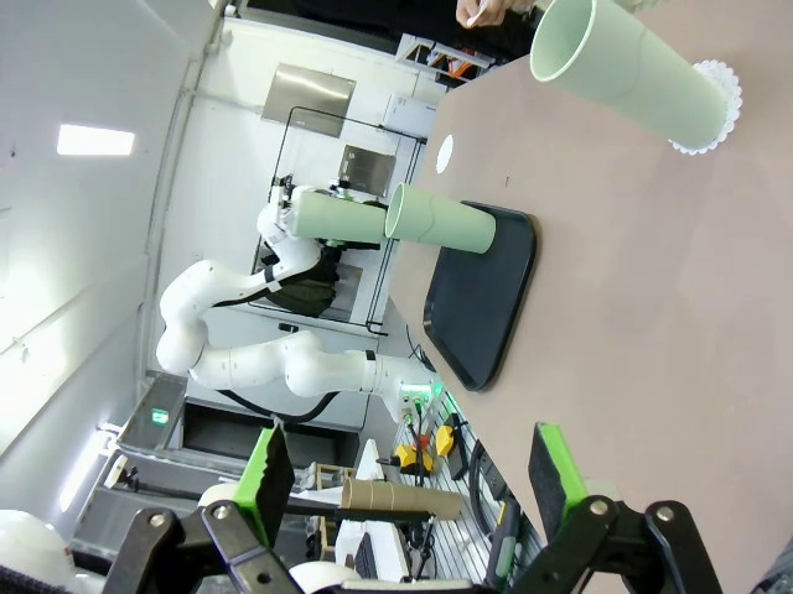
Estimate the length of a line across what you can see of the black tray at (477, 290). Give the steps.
Actual span ≈ 26.3 cm
Edge pixels: (451, 367), (503, 210)
Span in pixels = √((503 − 451)² + (367 − 210)²) = 165 px
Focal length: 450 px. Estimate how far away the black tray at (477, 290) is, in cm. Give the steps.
Distance = focal length × actual span / span in pixels = 450 × 26.3 / 165 = 71.7 cm
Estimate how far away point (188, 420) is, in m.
4.412
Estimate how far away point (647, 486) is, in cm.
30.9
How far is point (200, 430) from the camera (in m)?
4.361
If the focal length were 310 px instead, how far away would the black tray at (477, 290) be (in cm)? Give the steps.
Distance = focal length × actual span / span in pixels = 310 × 26.3 / 165 = 49.4 cm
